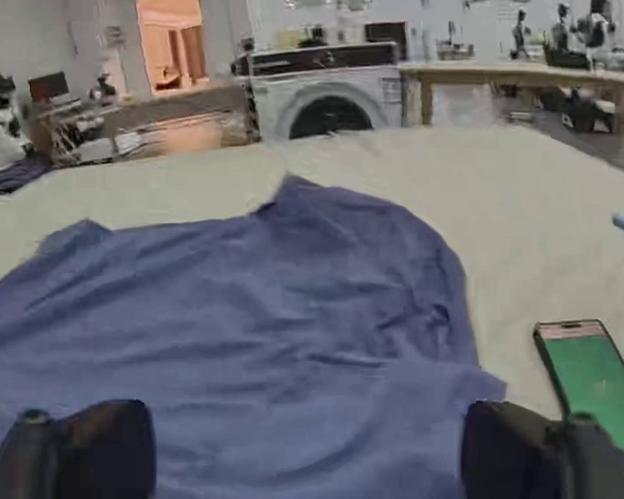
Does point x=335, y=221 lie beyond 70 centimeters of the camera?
nope

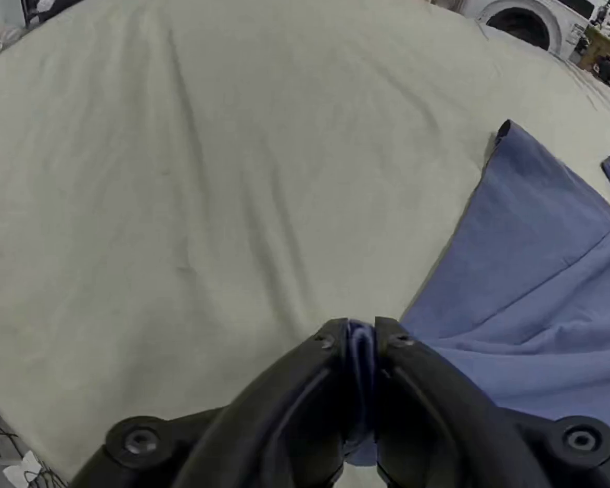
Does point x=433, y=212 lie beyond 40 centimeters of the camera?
nope

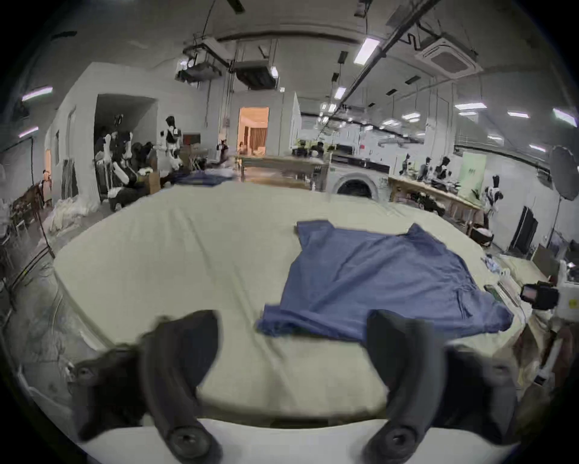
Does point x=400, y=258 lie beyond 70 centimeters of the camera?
nope

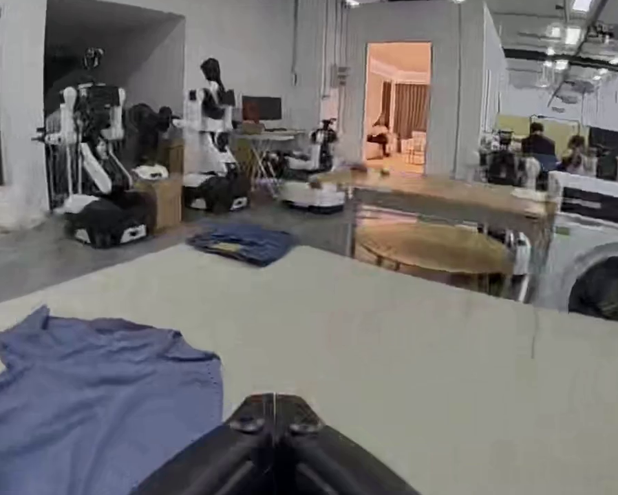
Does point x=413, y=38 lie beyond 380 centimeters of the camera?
yep

